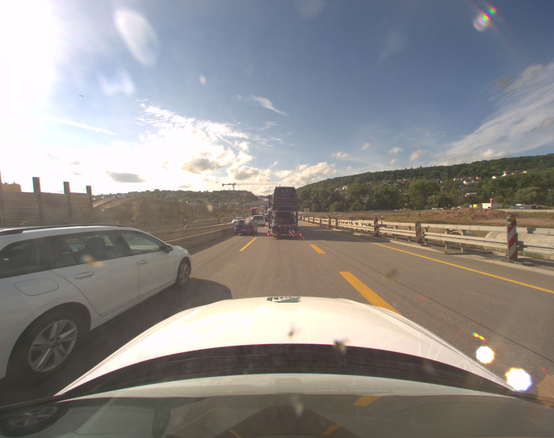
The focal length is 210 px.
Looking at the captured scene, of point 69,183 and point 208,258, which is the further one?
point 69,183

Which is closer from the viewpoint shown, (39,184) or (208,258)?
(208,258)

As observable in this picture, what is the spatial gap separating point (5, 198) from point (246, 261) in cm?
2733

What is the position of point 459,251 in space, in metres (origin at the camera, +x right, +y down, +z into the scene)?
(7.61, 1.42, 8.82)

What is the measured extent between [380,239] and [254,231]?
10.1 m

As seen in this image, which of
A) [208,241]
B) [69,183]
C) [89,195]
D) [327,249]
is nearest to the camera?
[327,249]

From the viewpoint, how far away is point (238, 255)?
28.1 feet

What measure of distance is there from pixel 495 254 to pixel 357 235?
9007 millimetres

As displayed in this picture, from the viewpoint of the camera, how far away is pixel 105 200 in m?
35.4

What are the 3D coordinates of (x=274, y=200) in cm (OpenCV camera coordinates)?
(-45, -123, 1515)

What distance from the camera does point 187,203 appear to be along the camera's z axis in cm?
5746

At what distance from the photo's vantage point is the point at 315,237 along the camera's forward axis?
52.0ft

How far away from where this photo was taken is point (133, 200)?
34916 mm

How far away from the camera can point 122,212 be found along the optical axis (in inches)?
1117

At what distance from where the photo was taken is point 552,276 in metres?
5.20

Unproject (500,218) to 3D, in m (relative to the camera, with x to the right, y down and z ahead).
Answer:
(68.03, 0.29, 64.12)

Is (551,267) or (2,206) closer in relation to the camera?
(551,267)

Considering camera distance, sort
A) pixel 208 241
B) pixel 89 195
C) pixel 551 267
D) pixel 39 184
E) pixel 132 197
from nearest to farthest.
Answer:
pixel 551 267 → pixel 208 241 → pixel 39 184 → pixel 89 195 → pixel 132 197

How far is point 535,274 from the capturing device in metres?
5.37

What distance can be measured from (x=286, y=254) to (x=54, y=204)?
30.0 m

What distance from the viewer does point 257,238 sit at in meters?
15.4

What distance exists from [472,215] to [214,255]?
89120 mm

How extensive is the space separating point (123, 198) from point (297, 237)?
1386 inches
